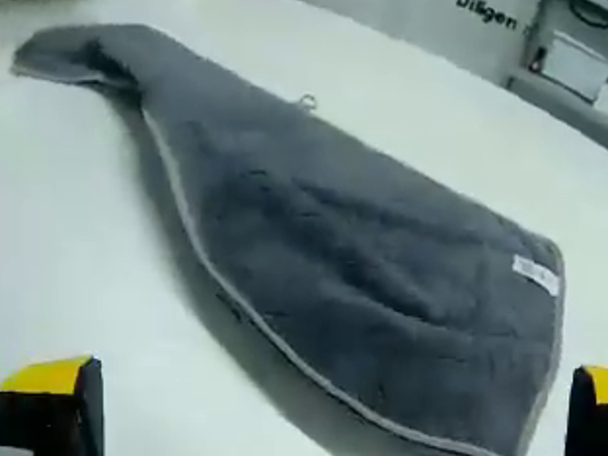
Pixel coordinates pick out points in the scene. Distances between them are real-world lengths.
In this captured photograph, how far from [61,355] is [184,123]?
0.250 metres

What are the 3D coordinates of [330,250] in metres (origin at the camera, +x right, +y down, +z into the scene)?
(0.019, 0.016, 0.294)

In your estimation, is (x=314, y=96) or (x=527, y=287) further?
(x=314, y=96)

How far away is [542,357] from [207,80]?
1.500ft

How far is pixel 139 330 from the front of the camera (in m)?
0.212

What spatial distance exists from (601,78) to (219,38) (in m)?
2.154

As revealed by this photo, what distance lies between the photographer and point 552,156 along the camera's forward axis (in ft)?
2.186

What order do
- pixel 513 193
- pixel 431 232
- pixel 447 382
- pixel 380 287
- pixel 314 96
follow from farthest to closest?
pixel 314 96 > pixel 513 193 > pixel 431 232 > pixel 380 287 > pixel 447 382

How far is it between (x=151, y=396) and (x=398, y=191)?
288mm

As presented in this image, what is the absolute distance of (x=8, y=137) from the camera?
303mm

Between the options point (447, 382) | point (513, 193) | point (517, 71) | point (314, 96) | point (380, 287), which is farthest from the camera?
point (517, 71)

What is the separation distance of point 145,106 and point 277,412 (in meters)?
0.318

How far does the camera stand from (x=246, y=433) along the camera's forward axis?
18.4 centimetres

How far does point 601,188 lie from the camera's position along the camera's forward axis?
2.021ft

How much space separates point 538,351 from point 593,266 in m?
0.224

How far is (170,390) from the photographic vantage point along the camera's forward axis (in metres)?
0.191

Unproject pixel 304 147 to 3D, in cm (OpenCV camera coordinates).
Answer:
(0.1, -8.0, 40.4)

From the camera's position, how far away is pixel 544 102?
2228 millimetres

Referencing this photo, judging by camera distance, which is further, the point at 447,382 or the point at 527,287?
the point at 527,287

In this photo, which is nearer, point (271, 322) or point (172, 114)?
point (271, 322)

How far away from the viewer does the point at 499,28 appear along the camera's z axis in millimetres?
2290

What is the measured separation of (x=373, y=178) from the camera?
1.300ft

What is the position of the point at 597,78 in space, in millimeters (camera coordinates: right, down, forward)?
(1638, -787, 1766)
